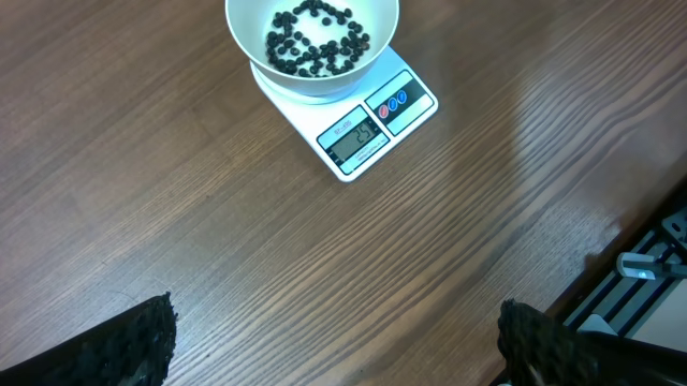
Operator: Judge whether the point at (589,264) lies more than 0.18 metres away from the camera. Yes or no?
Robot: Yes
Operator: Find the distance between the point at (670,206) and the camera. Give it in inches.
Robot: About 15.8 inches
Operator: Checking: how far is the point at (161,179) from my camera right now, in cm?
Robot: About 39.5 centimetres
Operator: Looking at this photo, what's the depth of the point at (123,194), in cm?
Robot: About 38.9 centimetres
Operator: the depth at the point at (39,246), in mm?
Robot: About 374 millimetres
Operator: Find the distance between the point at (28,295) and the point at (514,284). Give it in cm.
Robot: About 52.5 centimetres
